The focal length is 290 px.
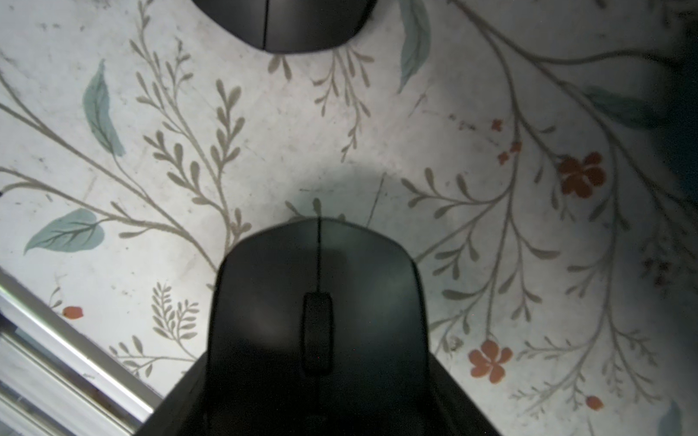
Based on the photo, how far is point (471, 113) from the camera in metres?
0.095

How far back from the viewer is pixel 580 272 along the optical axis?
11.4 cm

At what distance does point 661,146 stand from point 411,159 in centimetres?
7.8

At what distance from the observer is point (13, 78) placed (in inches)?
3.20

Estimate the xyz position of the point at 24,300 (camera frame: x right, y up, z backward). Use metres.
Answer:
(-0.130, -0.031, -0.105)

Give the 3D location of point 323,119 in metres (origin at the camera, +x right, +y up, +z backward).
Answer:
(-0.009, 0.030, -0.092)

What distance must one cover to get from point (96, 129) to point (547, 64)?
145 millimetres

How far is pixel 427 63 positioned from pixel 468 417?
88mm

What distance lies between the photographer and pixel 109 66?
8.3 cm

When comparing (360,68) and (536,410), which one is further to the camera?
(536,410)

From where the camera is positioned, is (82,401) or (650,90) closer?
(650,90)

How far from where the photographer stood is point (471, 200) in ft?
0.340

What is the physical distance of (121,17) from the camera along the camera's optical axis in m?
0.079

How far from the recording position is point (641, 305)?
12.0 centimetres

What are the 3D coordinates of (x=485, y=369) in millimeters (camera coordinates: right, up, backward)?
(53, -56, -125)

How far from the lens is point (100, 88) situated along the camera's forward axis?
84 mm

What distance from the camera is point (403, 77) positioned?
0.090m

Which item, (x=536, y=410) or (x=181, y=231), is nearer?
(x=181, y=231)

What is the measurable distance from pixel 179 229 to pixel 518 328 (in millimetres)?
131

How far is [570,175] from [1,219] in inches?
7.92

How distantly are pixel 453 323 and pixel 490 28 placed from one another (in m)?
0.095
